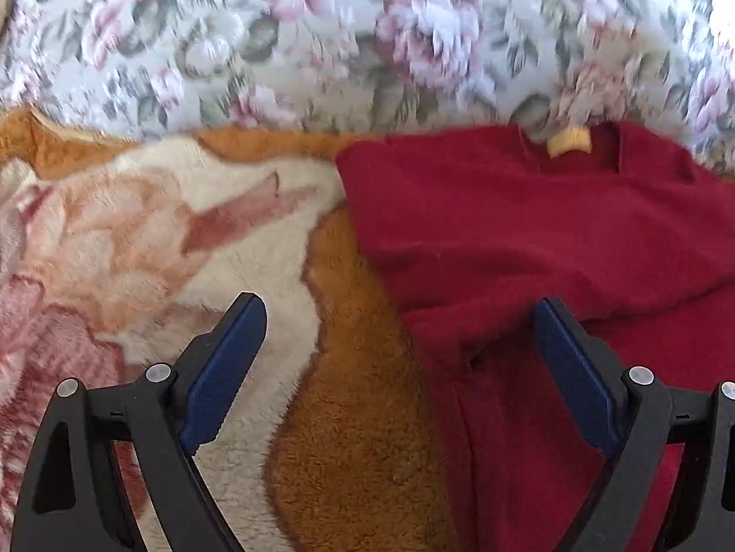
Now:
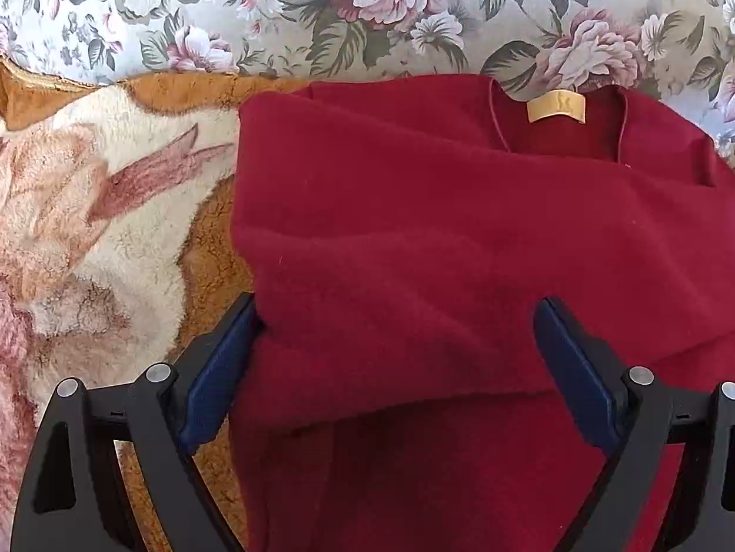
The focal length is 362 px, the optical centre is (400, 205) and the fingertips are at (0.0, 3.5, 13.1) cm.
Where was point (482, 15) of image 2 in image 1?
[508, 74]
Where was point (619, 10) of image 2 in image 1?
[606, 59]
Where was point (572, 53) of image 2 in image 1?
[576, 99]
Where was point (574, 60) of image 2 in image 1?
[577, 104]
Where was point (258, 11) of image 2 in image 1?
[325, 74]
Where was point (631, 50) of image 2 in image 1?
[619, 89]
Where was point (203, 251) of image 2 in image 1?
[325, 268]
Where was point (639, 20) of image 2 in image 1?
[621, 65]
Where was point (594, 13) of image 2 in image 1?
[589, 64]
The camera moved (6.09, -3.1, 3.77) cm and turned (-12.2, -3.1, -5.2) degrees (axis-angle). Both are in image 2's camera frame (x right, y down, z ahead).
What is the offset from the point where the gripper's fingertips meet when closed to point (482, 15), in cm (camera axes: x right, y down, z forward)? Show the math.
Same point in image 1: (508, 74)
Lens distortion: large, but it has little effect on this depth
Corrected for the turn = (508, 74) rotated by (12.2, 3.1, 5.2) degrees = (560, -13)
Disparity in x = 560 - 482 = 78 px
Pixels from centre = 560 - 400 = 160 px
Depth = (focal length * move right - pixels from centre * move ahead) / disparity = (362 * 6.09 - 160 * 3.77) / 78 = (2204.58 - 603.2) / 78 = 1601.38 / 78 = 20.5 cm
Right of the camera ≈ 5.3 cm
Down from the camera ≈ -12.2 cm
Offset = (right, down, depth) - fingertips = (5.3, -12.2, 20.5) - (0.0, 3.5, 13.1) = (5.3, -15.7, 7.4) cm
Between the fingers? no
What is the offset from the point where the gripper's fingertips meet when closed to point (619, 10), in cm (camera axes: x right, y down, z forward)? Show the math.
Same point in image 1: (606, 59)
Lens distortion: too large to triangulate
Depth by eye ≈ 18.1 cm
Right of the camera ≈ 14.5 cm
Down from the camera ≈ -12.9 cm
Offset = (right, down, depth) - fingertips = (14.5, -12.9, 18.1) - (0.0, 3.5, 13.1) = (14.5, -16.4, 5.0) cm
Between the fingers? no
